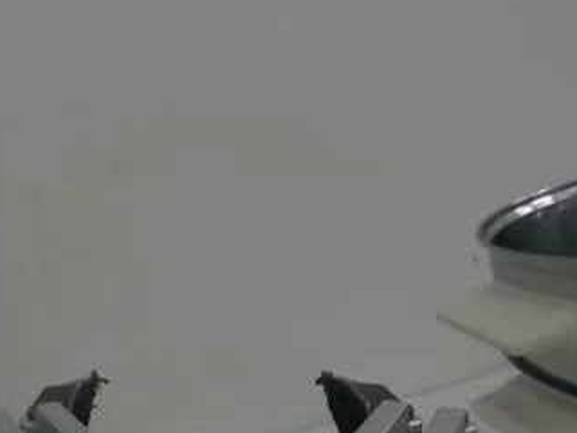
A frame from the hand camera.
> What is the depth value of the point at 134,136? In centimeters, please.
approximately 60.4 cm
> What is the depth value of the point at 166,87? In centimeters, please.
approximately 60.7 cm
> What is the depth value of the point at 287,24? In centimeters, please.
approximately 62.8 cm
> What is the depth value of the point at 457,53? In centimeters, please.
approximately 67.2 cm
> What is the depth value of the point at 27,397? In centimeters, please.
approximately 60.7 cm
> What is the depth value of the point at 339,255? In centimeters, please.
approximately 66.7 cm
